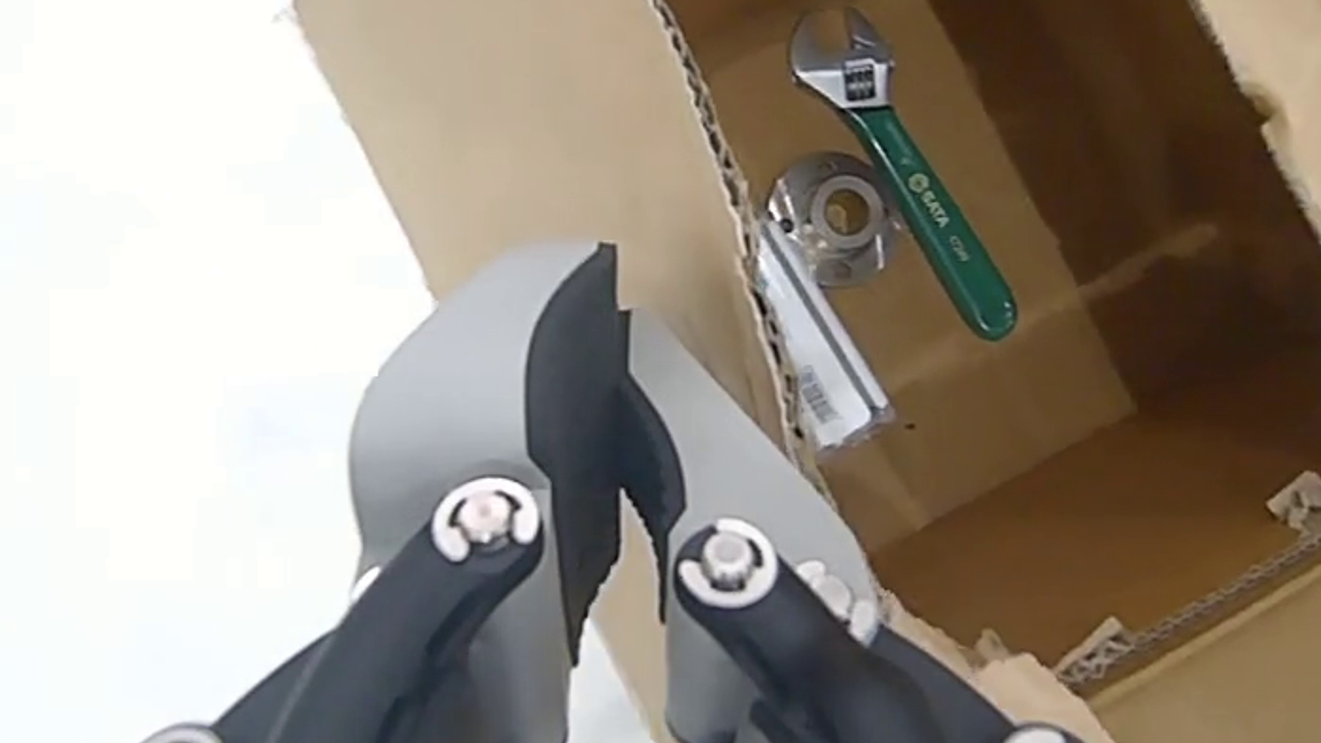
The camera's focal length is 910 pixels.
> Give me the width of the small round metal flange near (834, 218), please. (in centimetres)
Looks like 4.2 cm.
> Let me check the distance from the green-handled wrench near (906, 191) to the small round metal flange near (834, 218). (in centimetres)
My estimate is 3.1 cm.
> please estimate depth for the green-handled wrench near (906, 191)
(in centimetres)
37.1 cm.
